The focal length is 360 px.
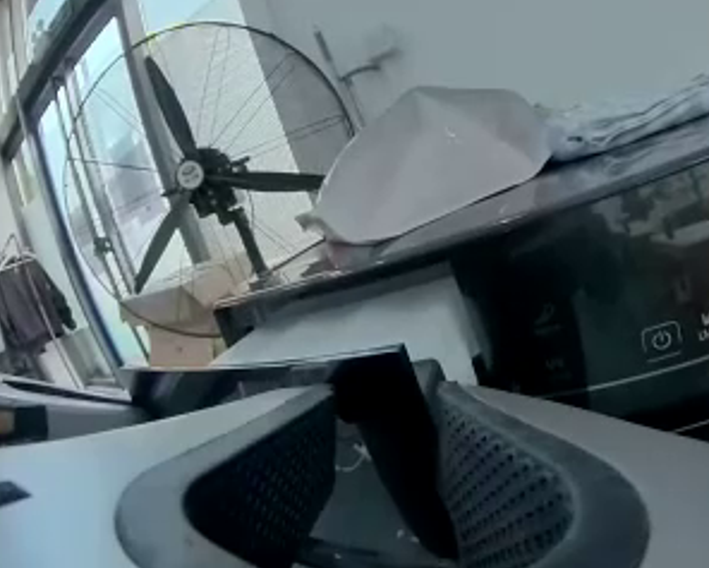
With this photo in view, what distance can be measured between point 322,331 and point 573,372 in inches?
5.32

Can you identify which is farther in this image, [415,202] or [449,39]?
[449,39]

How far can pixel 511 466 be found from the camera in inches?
3.02

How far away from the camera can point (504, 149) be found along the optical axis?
8.96 inches

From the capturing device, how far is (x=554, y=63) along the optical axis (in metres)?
0.644

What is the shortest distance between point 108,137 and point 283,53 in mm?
1666

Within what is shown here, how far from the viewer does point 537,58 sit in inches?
25.77

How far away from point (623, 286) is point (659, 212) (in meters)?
0.036

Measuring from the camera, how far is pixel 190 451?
77mm

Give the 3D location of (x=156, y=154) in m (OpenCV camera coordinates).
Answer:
(-0.993, -0.599, 1.624)

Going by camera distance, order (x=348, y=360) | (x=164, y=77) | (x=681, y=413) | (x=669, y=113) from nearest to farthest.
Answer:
(x=348, y=360)
(x=681, y=413)
(x=669, y=113)
(x=164, y=77)

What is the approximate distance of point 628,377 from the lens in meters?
0.149

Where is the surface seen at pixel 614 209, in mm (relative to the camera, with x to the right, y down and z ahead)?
(110, -28, 129)

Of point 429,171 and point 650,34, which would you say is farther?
point 650,34

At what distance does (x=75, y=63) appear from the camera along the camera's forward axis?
1757 mm

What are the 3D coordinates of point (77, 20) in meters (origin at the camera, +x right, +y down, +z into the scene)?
(-1.715, -1.445, 1.539)

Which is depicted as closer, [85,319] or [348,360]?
[348,360]

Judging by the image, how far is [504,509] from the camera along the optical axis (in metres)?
0.080

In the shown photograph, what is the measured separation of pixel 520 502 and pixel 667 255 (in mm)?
123

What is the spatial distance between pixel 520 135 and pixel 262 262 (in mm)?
813

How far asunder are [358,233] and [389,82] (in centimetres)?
76.9

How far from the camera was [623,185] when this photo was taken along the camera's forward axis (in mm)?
125

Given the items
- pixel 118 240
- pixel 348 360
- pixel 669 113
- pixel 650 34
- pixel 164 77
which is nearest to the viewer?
pixel 348 360
